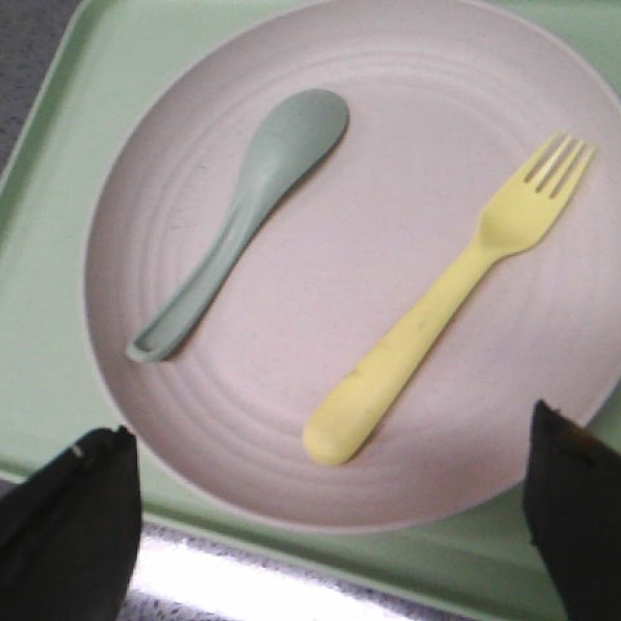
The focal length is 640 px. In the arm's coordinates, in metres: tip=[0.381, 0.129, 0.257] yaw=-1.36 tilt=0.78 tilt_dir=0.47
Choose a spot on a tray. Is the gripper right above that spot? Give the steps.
Tray: pixel (7, 391)
Where the gripper would land: (410, 510)
Error right in the image ≈ -0.182 m
Error up in the image ≈ 0.058 m
Image right, in the arm's axes = (cos(yaw), sin(yaw)) = (cos(-1.36), sin(-1.36)) = (0.209, -0.978)
Image up, in the arm's axes = (-sin(yaw), cos(yaw)) = (0.978, 0.209)
Move = error right × image right + error up × image up = -0.182 × (0.209, -0.978) + 0.058 × (0.978, 0.209) = (0.019, 0.190) m
Target = tip + move = (0.381, 0.129) + (0.019, 0.190) = (0.400, 0.319) m
Distance to move = √(0.019² + 0.190²) = 0.191 m
Lined up (within 0.02 m)? 0.191 ≥ 0.02, so no
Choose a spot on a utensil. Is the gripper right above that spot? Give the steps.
Utensil: pixel (303, 128)
Where the gripper would land: (410, 510)
Error right in the image ≈ -0.036 m
Error up in the image ≈ 0.161 m
Image right, in the arm's axes = (cos(yaw), sin(yaw)) = (cos(-1.36), sin(-1.36)) = (0.209, -0.978)
Image up, in the arm's axes = (-sin(yaw), cos(yaw)) = (0.978, 0.209)
Move = error right × image right + error up × image up = -0.036 × (0.209, -0.978) + 0.161 × (0.978, 0.209) = (0.150, 0.069) m
Target = tip + move = (0.381, 0.129) + (0.150, 0.069) = (0.531, 0.198) m
Distance to move = √(0.150² + 0.069²) = 0.165 m
Lined up (within 0.02 m)? 0.165 ≥ 0.02, so no
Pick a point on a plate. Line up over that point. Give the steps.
Plate: pixel (456, 87)
Where the gripper would land: (410, 510)
Error right in the image ≈ 0.031 m
Error up in the image ≈ 0.177 m
Image right, in the arm's axes = (cos(yaw), sin(yaw)) = (cos(-1.36), sin(-1.36)) = (0.209, -0.978)
Image up, in the arm's axes = (-sin(yaw), cos(yaw)) = (0.978, 0.209)
Move = error right × image right + error up × image up = 0.031 × (0.209, -0.978) + 0.177 × (0.978, 0.209) = (0.180, 0.007) m
Target = tip + move = (0.381, 0.129) + (0.180, 0.007) = (0.561, 0.136) m
Distance to move = √(0.180² + 0.007²) = 0.180 m
Already lined up (within 0.02 m)? 0.180 ≥ 0.02, so no
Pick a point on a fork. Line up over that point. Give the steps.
Fork: pixel (531, 201)
Where the gripper would land: (410, 510)
Error right in the image ≈ 0.055 m
Error up in the image ≈ 0.118 m
Image right, in the arm's axes = (cos(yaw), sin(yaw)) = (cos(-1.36), sin(-1.36)) = (0.209, -0.978)
Image up, in the arm's axes = (-sin(yaw), cos(yaw)) = (0.978, 0.209)
Move = error right × image right + error up × image up = 0.055 × (0.209, -0.978) + 0.118 × (0.978, 0.209) = (0.127, -0.029) m
Target = tip + move = (0.381, 0.129) + (0.127, -0.029) = (0.508, 0.100) m
Distance to move = √(0.127² + (-0.029)²) = 0.130 m
Already lined up (within 0.02 m)? 0.130 ≥ 0.02, so no
